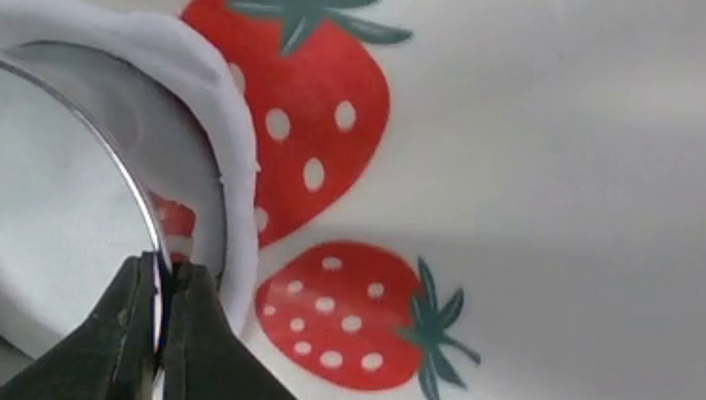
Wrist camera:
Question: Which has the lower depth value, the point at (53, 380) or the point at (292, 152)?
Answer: The point at (53, 380)

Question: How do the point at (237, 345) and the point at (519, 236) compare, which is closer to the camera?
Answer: The point at (237, 345)

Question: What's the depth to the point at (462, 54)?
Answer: 14.7 cm

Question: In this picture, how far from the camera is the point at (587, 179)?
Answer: 14.9 cm

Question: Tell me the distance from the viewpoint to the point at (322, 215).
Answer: 16.2 cm

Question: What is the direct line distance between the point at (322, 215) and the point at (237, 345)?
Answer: 6.3 cm

